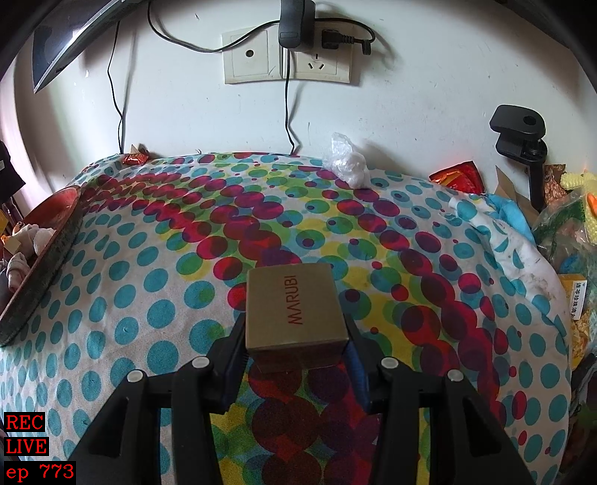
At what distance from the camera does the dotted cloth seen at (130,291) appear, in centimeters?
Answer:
approx. 15.3 centimeters
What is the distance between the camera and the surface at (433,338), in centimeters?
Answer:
approx. 12.6 centimeters
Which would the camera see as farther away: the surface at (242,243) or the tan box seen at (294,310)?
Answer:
the surface at (242,243)
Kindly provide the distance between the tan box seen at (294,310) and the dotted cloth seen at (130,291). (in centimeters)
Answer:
approx. 14.6 centimeters
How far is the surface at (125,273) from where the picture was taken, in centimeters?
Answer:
approx. 16.6 centimeters
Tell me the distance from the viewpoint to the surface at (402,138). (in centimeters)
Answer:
approx. 25.0 centimeters
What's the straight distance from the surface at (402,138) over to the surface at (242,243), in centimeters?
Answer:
approx. 24.5 centimeters
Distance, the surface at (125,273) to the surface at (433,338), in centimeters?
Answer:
approx. 25.0 centimeters
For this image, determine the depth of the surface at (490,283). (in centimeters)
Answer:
approx. 15.0 centimeters
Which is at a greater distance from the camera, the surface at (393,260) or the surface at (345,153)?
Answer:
the surface at (345,153)
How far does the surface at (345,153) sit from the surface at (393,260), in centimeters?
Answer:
approx. 13.8 centimeters
